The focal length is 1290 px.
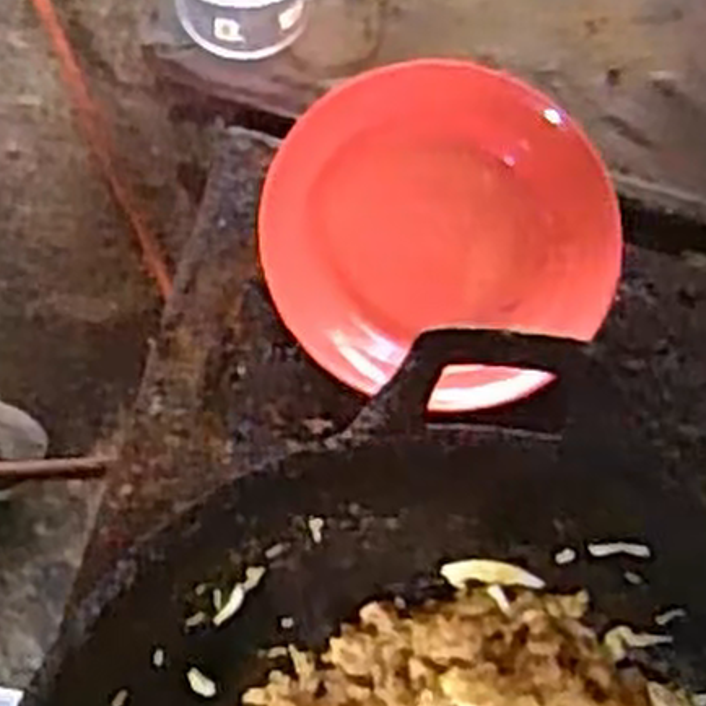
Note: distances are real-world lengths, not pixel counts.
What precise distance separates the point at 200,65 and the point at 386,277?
0.607ft

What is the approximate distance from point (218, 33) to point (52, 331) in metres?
0.695

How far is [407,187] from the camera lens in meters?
0.792

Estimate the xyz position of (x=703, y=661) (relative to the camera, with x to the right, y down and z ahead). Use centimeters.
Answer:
(15.2, 13.4, 59.5)

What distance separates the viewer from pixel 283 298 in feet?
2.571

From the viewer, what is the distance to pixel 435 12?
0.832 metres

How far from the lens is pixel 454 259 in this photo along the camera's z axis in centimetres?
78.5

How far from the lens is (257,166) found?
80.1 cm

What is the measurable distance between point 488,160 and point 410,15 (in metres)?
0.118

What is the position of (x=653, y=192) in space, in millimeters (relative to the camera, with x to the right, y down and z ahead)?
(187, -101, 830)

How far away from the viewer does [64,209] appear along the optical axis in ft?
4.574

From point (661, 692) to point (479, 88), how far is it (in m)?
0.365

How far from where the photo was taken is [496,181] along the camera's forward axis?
2.585 feet

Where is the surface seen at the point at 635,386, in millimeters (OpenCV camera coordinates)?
(170, 19, 810)

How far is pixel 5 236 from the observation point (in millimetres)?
1391

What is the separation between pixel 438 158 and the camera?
2.599 ft

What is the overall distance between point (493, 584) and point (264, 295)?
0.850 feet
